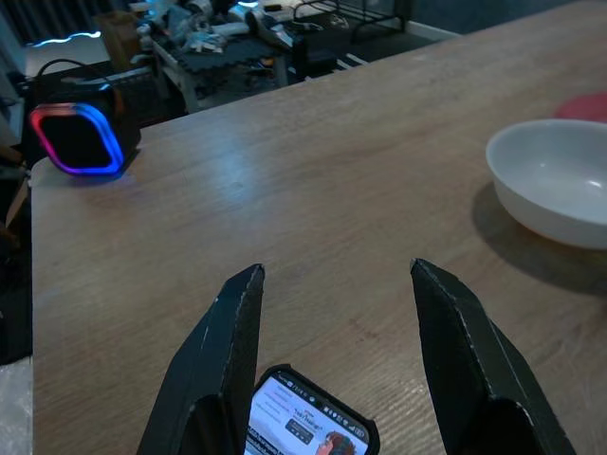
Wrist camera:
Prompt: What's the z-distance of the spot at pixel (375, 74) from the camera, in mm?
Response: Roughly 608 millimetres.

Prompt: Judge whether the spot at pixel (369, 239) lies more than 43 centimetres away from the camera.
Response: no

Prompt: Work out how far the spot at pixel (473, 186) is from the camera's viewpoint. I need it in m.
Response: Around 0.366 metres.

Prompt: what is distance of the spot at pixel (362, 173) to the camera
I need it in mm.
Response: 400 millimetres or so.

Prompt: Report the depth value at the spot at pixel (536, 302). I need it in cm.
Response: The spot at pixel (536, 302) sits about 26.1 centimetres away.

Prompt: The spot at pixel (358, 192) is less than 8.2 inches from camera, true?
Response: no

